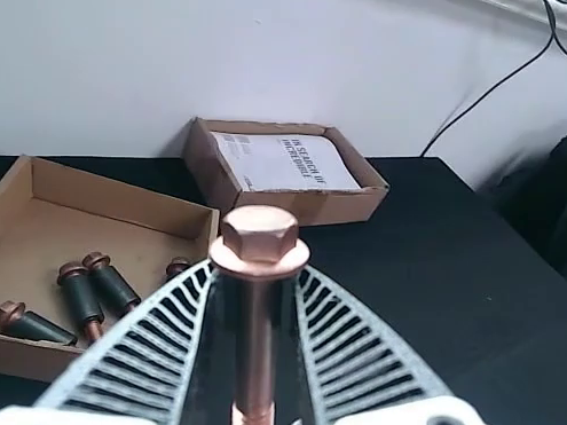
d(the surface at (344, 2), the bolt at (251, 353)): 46 cm
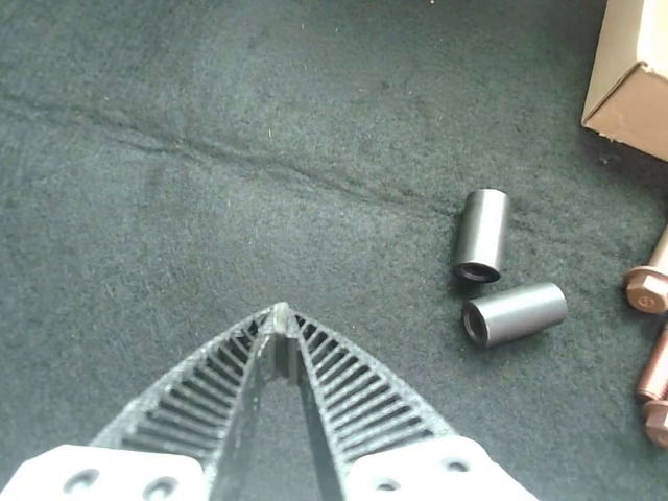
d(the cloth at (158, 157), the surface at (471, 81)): 15 cm
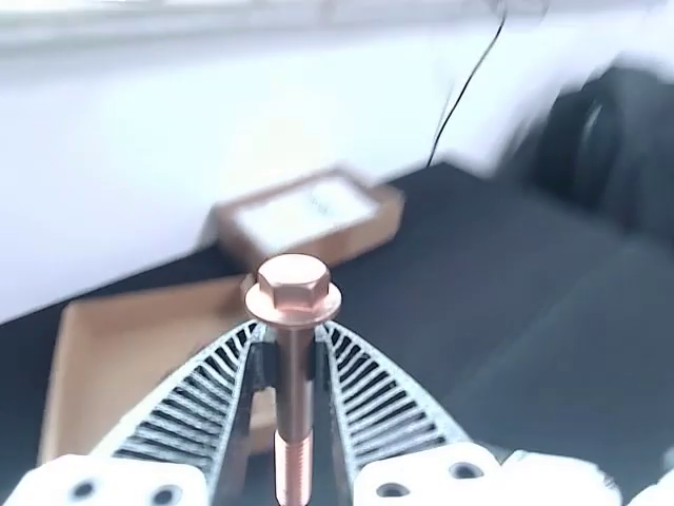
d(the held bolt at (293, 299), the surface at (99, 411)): 32 cm
